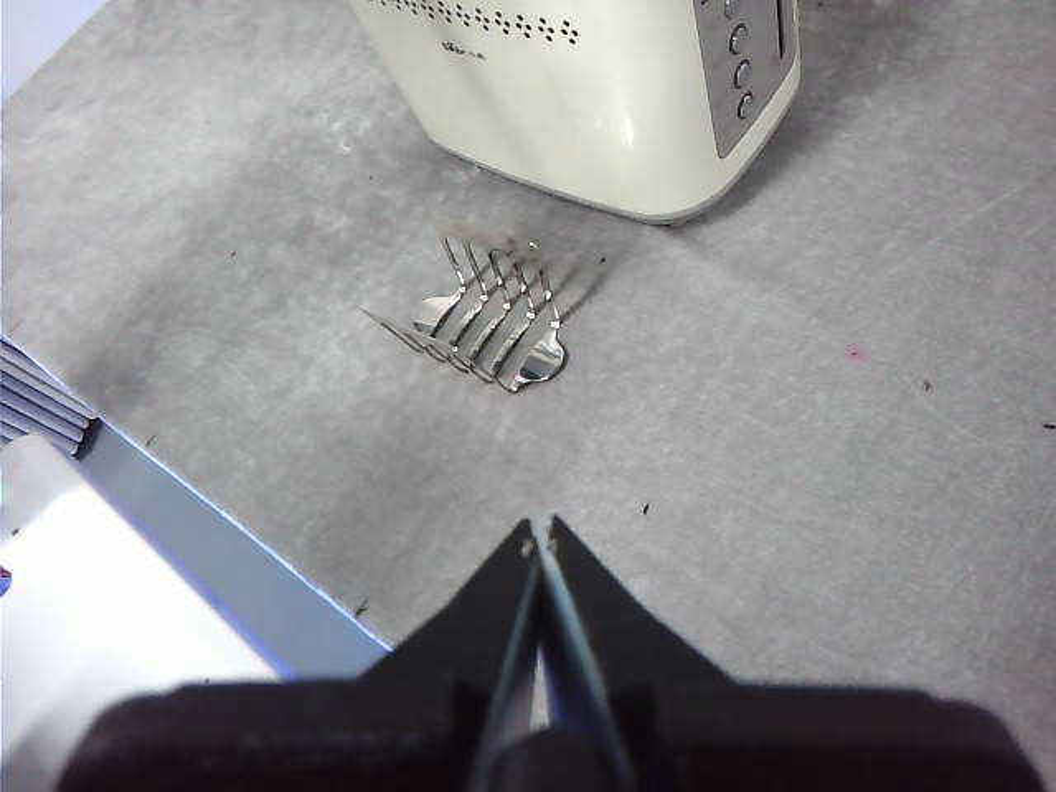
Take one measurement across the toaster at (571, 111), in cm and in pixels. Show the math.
Physical size: about 23.9 cm
Opposite edges: (413, 111), (784, 111)
Size in the image = 784 - 413 = 371 px
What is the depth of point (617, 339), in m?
0.43
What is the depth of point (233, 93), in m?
0.68
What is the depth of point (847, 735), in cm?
5.4
